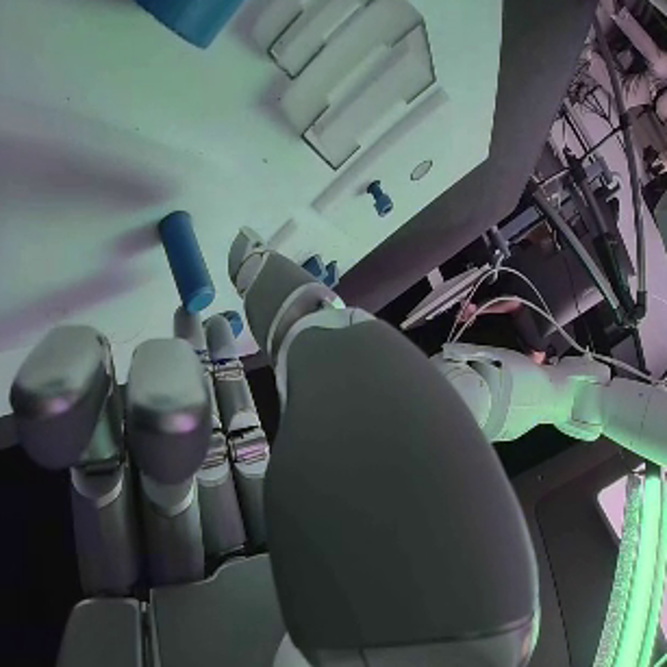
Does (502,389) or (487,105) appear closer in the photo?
(487,105)

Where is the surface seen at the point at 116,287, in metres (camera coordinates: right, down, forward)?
(-0.128, -0.026, 0.144)

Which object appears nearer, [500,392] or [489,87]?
[489,87]

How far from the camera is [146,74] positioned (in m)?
0.074

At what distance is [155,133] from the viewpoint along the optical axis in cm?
9.4

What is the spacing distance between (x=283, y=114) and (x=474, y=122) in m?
0.182

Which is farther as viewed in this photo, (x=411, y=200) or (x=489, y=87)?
(x=411, y=200)

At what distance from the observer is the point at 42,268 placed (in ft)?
0.309

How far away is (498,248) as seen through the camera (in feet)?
4.266

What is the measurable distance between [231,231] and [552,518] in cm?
294.1

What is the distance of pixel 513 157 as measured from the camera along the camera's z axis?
343mm

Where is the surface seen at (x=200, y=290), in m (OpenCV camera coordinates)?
(-0.055, -0.016, 0.115)

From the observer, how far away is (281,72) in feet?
0.354

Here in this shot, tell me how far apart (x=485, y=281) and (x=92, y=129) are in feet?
5.765

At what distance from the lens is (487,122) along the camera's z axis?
0.229 meters

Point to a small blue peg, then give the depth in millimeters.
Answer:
[187,261], 117 millimeters

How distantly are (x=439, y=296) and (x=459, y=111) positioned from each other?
1528mm

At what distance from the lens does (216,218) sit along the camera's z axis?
6.24 inches
